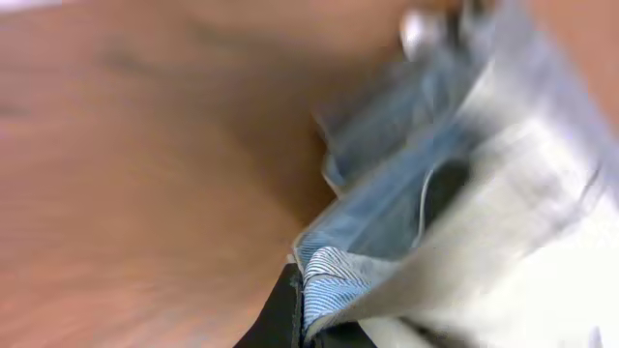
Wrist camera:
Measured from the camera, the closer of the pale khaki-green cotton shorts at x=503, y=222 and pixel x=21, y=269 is pixel x=21, y=269.
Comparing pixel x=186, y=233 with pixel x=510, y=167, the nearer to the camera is pixel x=186, y=233.
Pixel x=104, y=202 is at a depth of twenty-four centimetres.
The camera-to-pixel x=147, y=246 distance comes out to twenty-four centimetres.
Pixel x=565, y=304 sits thirty centimetres from the camera.
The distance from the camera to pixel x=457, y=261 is twenty-eight centimetres.
